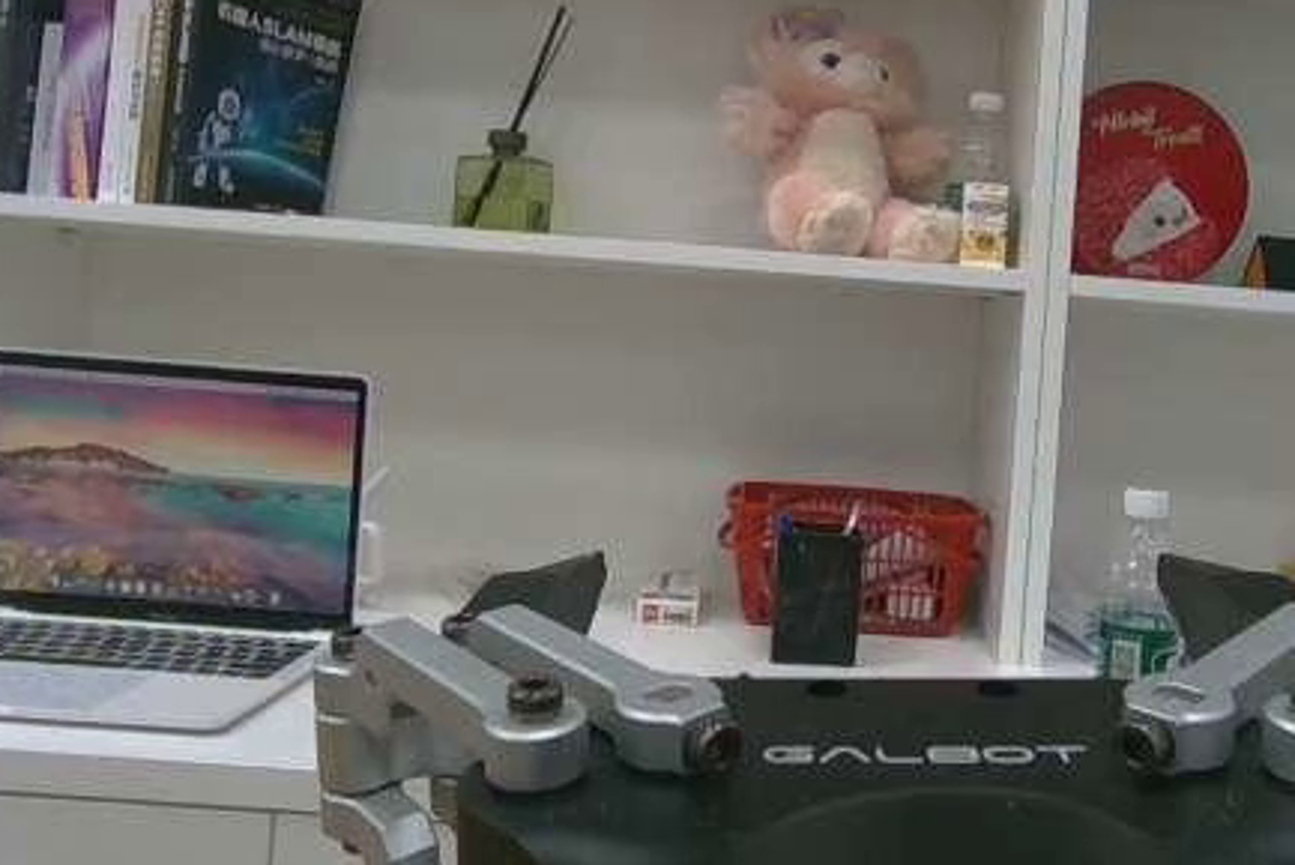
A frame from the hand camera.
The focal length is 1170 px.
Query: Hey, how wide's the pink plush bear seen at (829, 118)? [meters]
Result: Roughly 0.21 m.
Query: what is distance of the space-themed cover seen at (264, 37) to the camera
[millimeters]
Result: Roughly 1108 mm.
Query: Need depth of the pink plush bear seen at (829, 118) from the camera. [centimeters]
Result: Roughly 111 cm.
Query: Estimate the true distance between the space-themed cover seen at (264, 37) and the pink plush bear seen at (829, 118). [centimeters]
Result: Roughly 54 cm.
